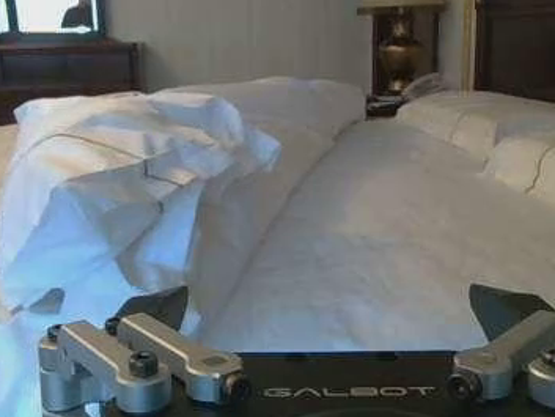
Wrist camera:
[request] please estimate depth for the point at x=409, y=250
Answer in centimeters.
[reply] 101.6
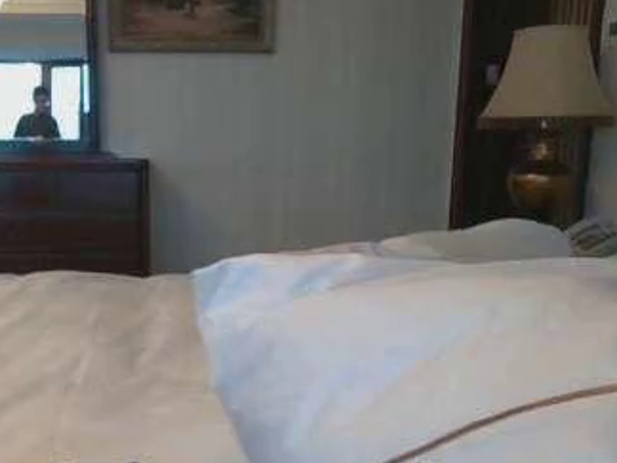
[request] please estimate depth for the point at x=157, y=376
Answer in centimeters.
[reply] 97.9
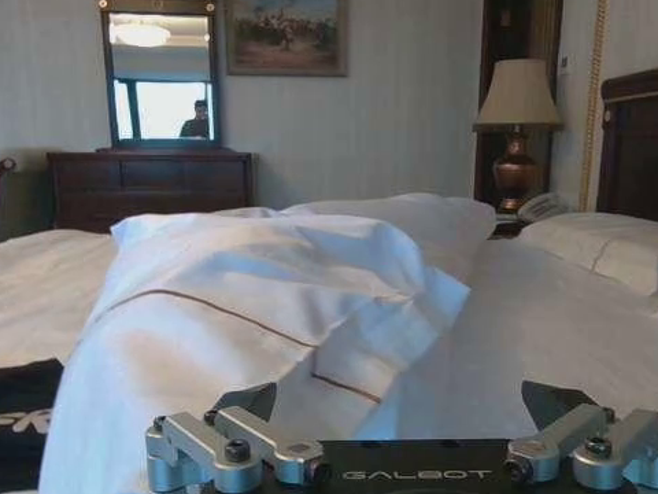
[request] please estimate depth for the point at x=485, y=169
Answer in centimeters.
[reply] 377.4
